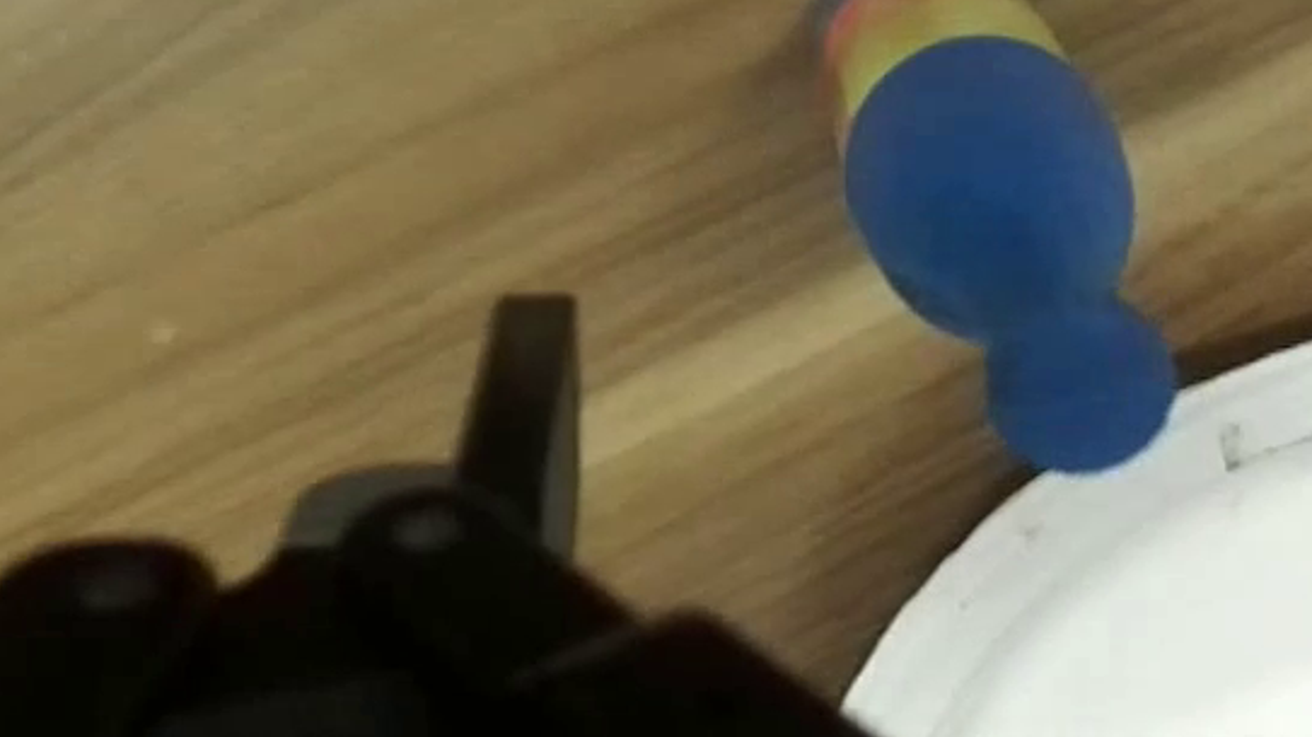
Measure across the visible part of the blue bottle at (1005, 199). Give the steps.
True span ≈ 3.0 cm
Opposite edges: (890, 279), (1113, 125)
Span in pixels = √((1113 − 890)² + (279 − 125)²) = 271 px
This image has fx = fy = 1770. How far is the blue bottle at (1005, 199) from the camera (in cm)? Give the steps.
Distance = focal length × true span / span in pixels = 1770 × 3.0 / 271 = 19.6 cm
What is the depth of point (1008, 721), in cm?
30.3
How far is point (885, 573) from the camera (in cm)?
29.7
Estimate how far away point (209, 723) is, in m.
0.10
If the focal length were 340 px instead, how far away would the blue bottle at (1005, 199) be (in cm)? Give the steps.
Distance = focal length × true span / span in pixels = 340 × 3.0 / 271 = 3.8 cm
